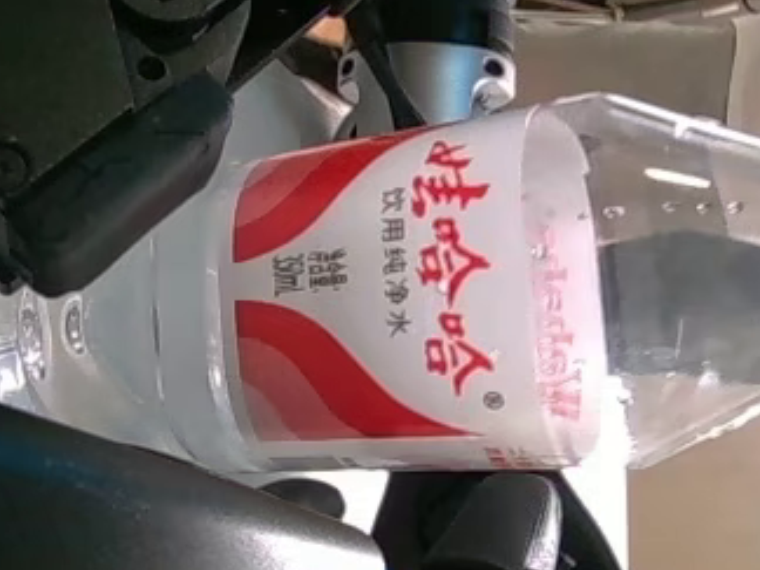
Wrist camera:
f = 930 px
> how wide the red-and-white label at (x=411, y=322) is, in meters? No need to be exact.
Something like 0.05 m.
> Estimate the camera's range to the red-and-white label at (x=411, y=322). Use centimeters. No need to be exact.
It's about 12 cm away.
